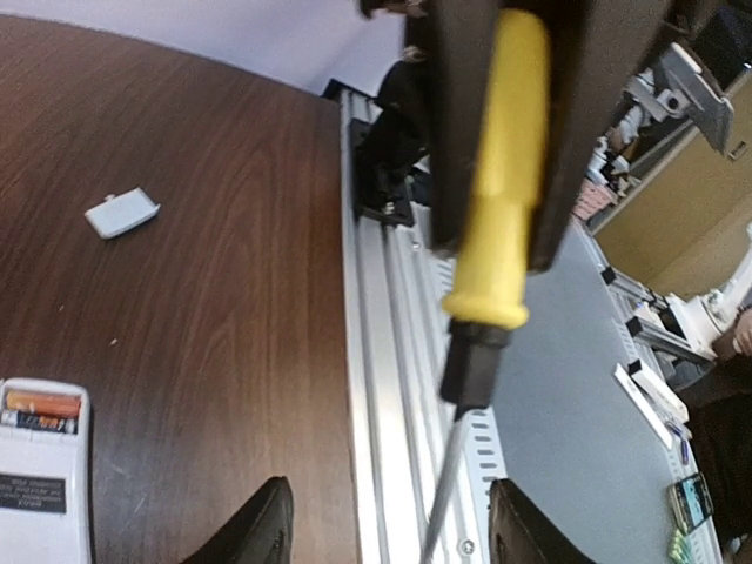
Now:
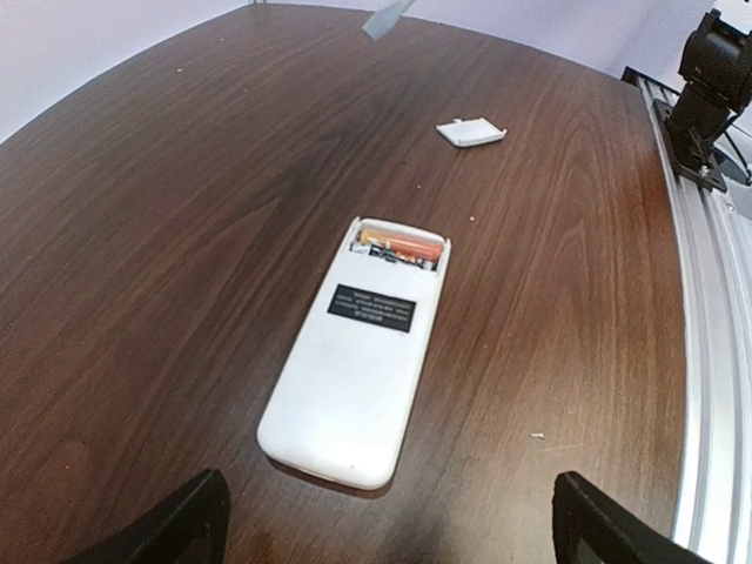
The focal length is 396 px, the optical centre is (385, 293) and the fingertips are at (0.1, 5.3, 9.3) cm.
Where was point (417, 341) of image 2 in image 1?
[74, 519]
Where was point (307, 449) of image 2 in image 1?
out of view
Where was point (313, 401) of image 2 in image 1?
out of view
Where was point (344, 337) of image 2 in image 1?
[16, 531]
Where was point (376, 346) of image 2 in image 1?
[43, 534]
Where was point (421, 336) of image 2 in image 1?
[76, 513]
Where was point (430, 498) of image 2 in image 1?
out of view
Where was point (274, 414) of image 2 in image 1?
out of view
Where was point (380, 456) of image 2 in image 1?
out of view
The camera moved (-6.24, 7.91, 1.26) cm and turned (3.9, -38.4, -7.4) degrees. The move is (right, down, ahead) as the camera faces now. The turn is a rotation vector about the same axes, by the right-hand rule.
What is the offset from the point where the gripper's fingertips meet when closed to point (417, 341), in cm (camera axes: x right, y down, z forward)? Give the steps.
Same point in image 1: (74, 519)
Lens distortion: too large to triangulate
Depth ≈ 16.5 cm
Right of the camera = (x - centre x) * depth / focal length = (417 - 385) * 16.5 / 396 = 1.3 cm
Down from the camera = (y - centre y) * depth / focal length = (341 - 293) * 16.5 / 396 = 2.0 cm
Offset = (right, down, depth) - fingertips = (1.3, 2.0, 16.5) - (0.1, 5.3, 9.3) = (1.2, -3.3, 7.2) cm
Between the fingers? no
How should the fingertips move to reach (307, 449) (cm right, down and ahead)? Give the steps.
Same point in image 1: out of view, so can't triangulate
Depth ≈ 13.5 cm
Right of the camera ≈ -2.9 cm
Down from the camera ≈ 5.7 cm
Offset = (right, down, depth) - fingertips = (-2.9, 5.7, 13.5) - (0.1, 5.3, 9.3) = (-3.0, 0.4, 4.2) cm
Between the fingers? no
